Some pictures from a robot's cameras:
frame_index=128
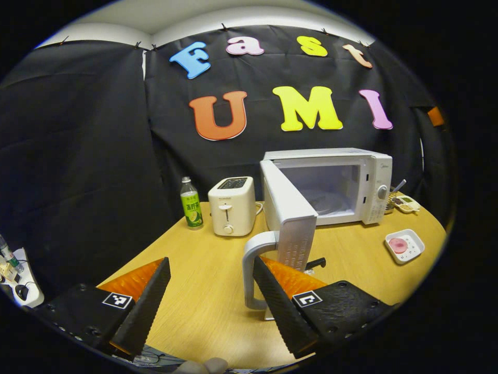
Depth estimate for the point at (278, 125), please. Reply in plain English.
Estimated at 0.77 meters.
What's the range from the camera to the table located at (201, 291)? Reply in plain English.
The camera is 0.27 meters from the table located at (201, 291).
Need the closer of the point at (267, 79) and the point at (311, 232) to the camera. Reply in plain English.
It looks like the point at (311, 232) is nearer.
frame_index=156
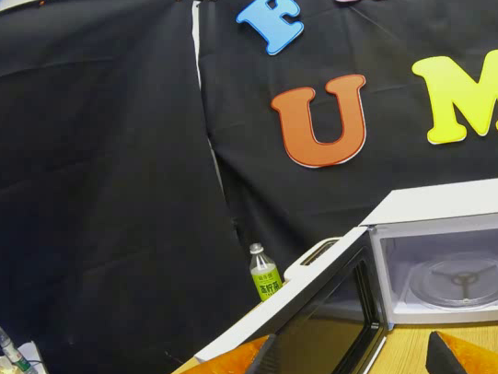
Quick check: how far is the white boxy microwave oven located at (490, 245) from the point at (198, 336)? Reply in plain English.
I'd say 0.95 meters.
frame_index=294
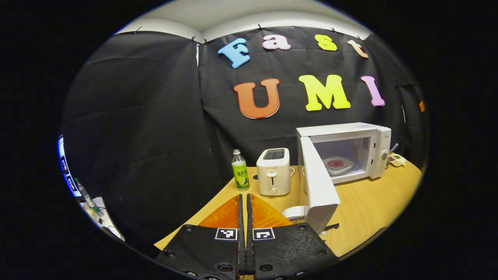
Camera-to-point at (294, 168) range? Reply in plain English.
That's 0.62 meters.
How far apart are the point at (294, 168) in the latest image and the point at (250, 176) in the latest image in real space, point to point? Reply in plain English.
Best guess: 0.24 meters.
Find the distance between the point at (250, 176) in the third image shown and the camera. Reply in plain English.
Maybe 0.62 meters.
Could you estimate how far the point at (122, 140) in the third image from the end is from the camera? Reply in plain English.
I'd estimate 0.59 meters.
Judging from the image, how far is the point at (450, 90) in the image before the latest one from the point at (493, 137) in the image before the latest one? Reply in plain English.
0.19 meters or so.
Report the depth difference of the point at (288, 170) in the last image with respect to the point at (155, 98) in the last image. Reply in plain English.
Looks like -0.13 meters.
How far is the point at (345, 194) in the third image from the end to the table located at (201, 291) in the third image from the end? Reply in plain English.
approx 0.54 meters
